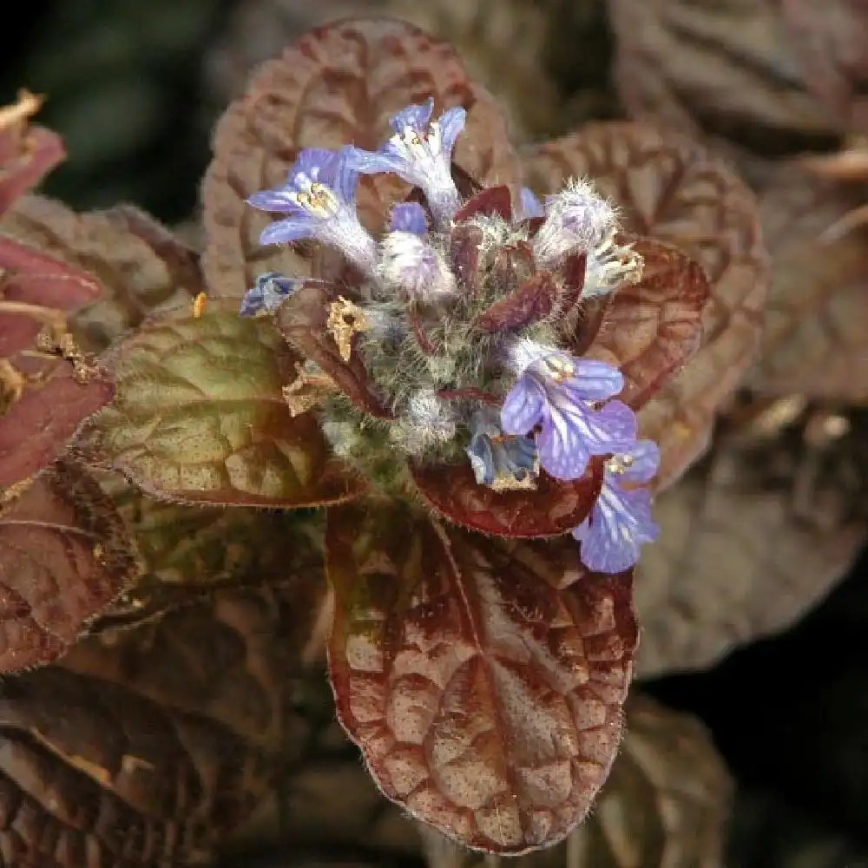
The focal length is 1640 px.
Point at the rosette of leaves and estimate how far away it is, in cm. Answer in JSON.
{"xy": [425, 524], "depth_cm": 16.2}
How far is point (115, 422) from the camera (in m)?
0.142
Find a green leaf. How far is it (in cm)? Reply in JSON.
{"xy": [213, 417], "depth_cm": 14.7}
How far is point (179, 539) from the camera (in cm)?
16.4
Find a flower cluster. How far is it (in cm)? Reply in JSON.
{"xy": [470, 329], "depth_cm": 14.2}
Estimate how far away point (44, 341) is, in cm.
14.1
